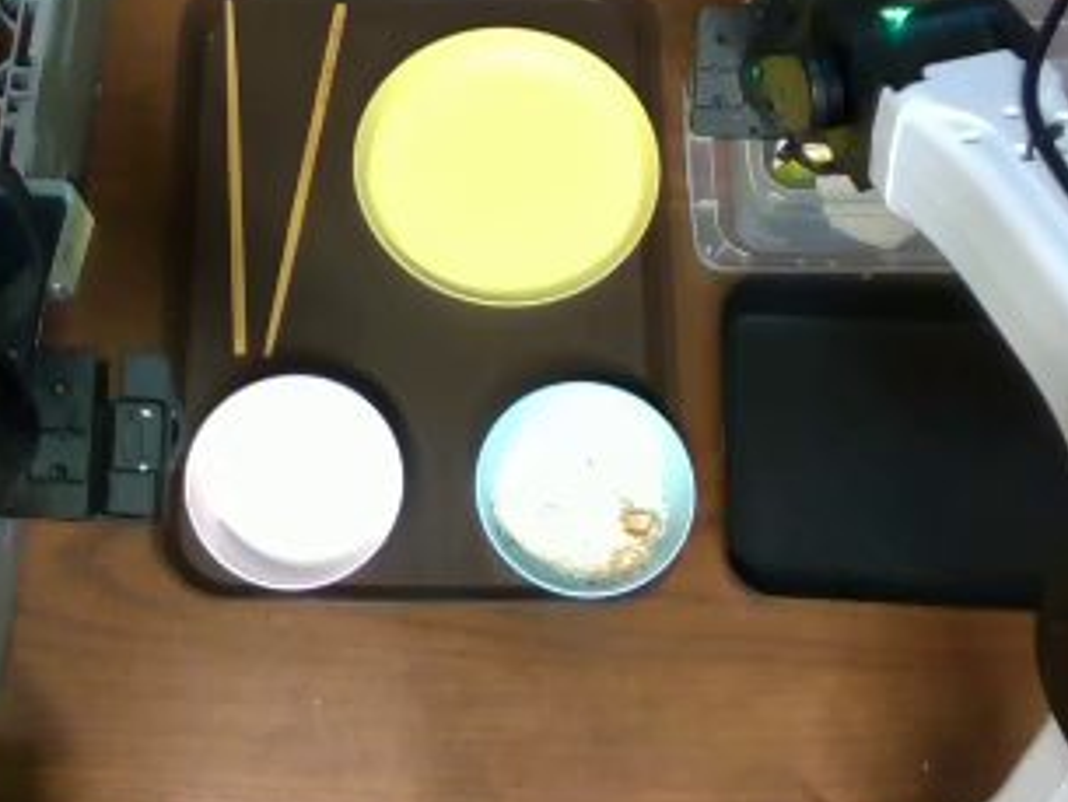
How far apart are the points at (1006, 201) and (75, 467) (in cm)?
33.9
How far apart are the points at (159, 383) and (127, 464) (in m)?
0.032
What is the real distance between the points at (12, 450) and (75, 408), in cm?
2.8
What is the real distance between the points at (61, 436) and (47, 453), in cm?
0.8
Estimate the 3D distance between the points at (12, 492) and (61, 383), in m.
0.044
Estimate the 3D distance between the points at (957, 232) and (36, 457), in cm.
34.3
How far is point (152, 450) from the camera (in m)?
0.597
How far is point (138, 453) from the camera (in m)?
0.598
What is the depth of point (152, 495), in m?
0.596
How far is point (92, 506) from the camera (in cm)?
58.5
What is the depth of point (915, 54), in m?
0.600
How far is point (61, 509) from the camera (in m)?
0.583
